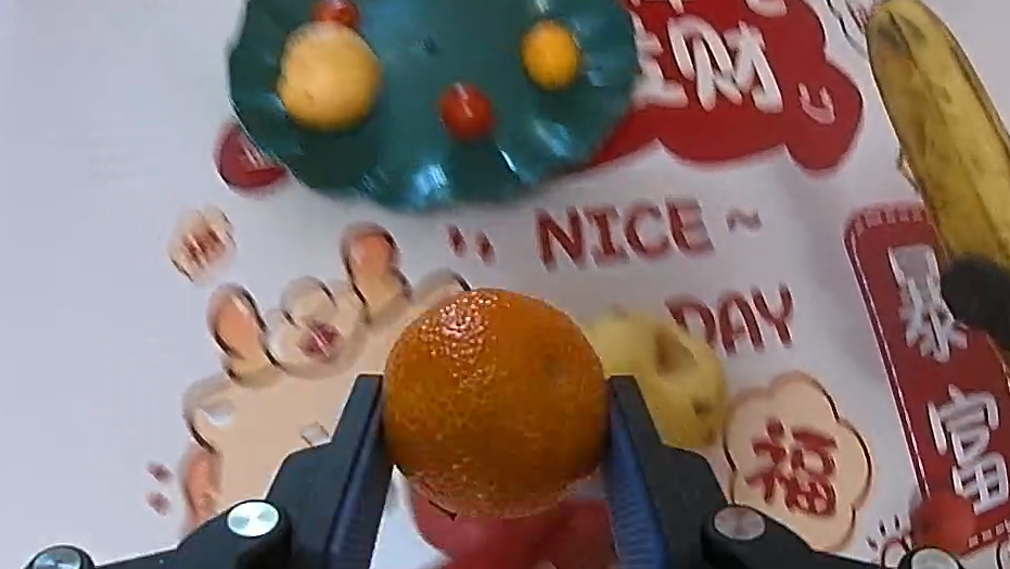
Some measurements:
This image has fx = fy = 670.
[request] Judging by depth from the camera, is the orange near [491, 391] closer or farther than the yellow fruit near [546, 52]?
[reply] closer
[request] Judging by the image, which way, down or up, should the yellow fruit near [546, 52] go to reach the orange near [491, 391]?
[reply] down
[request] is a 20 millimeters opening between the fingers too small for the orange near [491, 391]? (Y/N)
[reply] Y
